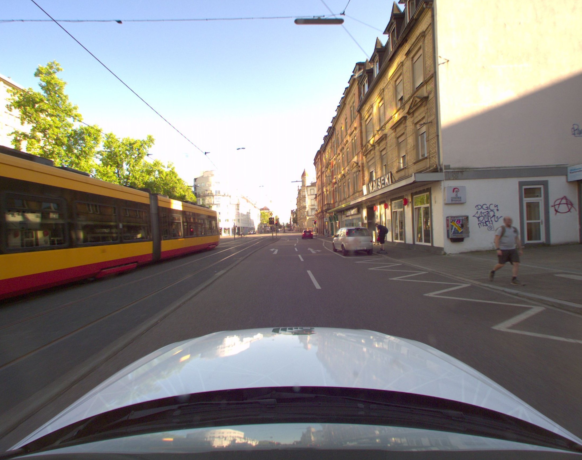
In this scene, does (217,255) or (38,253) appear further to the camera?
(217,255)

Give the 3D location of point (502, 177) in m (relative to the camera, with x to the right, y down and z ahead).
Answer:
(10.28, -2.54, 12.61)

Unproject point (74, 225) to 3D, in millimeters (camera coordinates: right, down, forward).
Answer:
(-6096, -122, 7269)

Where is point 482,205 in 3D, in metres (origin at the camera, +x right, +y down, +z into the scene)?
(9.32, -1.19, 12.62)

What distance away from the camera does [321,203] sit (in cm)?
5204

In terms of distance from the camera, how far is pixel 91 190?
309 inches

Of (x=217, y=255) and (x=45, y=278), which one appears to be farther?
(x=217, y=255)

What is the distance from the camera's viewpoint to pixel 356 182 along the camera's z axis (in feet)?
88.7

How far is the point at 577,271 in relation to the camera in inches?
285

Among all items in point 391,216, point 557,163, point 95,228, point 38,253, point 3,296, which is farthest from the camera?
point 391,216

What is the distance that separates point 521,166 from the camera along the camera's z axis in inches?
494

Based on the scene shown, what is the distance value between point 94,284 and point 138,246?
2.71 metres

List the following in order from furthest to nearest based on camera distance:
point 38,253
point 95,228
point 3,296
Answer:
1. point 95,228
2. point 38,253
3. point 3,296

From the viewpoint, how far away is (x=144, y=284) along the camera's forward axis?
7401 millimetres

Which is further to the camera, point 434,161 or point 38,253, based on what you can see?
point 434,161

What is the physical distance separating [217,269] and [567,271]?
10697 millimetres

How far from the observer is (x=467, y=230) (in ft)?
40.3

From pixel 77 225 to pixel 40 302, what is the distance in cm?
236

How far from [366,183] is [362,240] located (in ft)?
38.0

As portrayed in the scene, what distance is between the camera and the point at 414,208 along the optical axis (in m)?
15.3

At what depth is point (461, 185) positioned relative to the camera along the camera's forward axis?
12.4 meters

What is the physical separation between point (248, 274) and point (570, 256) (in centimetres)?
1176

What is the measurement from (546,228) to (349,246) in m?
9.41
